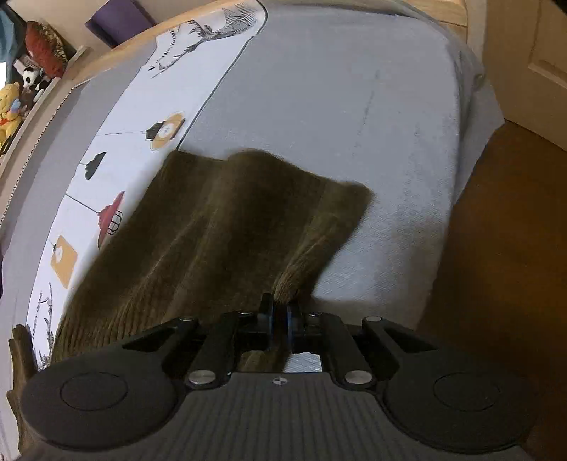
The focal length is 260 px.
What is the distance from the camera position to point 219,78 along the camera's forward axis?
0.29 meters

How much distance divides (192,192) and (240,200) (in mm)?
60

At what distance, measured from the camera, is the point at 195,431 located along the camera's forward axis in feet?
0.13

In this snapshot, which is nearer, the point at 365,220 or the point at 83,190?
the point at 365,220

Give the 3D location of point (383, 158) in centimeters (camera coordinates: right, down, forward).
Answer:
(7.3, -5.8, 17.6)

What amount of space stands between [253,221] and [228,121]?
143 mm

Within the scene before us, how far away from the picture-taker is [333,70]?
225mm

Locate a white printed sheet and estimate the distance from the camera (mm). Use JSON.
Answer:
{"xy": [142, 142], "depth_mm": 314}

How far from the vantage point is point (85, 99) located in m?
0.61

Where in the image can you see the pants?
(220, 227)

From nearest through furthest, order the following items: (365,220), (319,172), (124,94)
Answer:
(365,220)
(319,172)
(124,94)

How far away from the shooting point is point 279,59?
10.36 inches

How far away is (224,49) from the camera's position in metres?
0.33

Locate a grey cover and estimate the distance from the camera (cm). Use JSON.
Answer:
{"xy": [337, 106], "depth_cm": 20.7}

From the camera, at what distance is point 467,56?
186 mm

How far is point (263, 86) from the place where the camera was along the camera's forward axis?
0.26 metres

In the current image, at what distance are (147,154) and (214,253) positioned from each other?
0.719ft

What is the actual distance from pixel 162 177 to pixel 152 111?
20.1 centimetres

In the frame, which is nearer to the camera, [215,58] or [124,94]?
[215,58]

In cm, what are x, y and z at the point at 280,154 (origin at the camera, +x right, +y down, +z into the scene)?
(-0.2, -7.0, 21.3)
